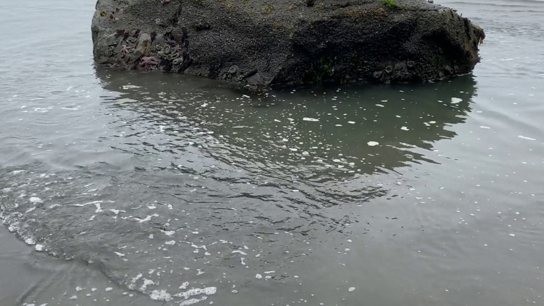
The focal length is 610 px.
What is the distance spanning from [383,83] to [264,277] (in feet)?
14.7

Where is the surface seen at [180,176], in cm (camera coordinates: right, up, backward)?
(-80, -21, -524)

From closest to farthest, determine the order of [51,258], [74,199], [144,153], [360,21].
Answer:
[51,258]
[74,199]
[144,153]
[360,21]

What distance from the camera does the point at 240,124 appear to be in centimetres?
649

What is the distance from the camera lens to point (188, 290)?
3.79 meters

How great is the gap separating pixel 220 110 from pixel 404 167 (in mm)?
2306

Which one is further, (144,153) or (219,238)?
(144,153)

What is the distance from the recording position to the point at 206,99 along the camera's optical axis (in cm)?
722

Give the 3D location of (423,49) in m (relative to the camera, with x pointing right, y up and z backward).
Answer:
(1.93, 1.33, -7.85)

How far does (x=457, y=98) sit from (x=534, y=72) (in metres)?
1.67

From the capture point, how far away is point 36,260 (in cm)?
403

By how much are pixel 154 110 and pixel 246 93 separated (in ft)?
3.88

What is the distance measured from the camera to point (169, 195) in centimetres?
491

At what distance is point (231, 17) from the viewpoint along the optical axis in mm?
7847

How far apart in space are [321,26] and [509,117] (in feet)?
7.91

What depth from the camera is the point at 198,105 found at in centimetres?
703

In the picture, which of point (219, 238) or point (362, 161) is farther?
point (362, 161)

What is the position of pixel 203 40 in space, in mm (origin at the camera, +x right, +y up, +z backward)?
(-921, 1508, -8032)

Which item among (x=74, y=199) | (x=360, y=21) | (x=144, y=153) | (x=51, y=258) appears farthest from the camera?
(x=360, y=21)

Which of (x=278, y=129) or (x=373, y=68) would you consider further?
(x=373, y=68)

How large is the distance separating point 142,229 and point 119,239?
0.20 m

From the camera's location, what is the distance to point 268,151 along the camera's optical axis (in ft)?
19.1

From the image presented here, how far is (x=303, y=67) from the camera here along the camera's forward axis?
7.66 metres
